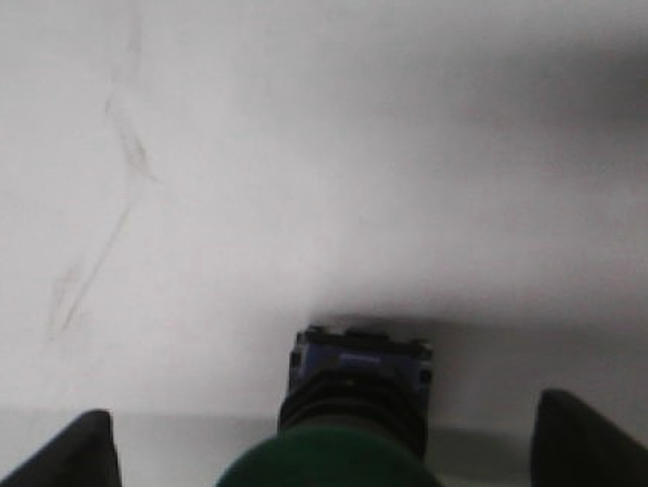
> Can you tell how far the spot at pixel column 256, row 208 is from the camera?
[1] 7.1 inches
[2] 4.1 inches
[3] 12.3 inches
1
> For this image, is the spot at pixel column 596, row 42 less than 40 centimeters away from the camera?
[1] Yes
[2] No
1
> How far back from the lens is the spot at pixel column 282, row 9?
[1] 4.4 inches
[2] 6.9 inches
2
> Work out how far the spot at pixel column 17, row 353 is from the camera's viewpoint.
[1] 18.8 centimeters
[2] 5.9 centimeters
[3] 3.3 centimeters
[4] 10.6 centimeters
1
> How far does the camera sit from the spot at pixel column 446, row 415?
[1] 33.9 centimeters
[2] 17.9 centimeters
2
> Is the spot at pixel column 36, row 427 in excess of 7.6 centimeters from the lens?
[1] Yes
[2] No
1
